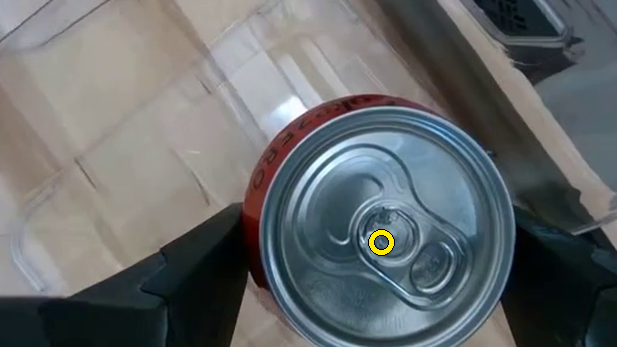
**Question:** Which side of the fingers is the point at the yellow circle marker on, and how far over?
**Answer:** 0.2 centimetres to the right

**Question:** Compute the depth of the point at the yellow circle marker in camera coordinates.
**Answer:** About 8.4 centimetres

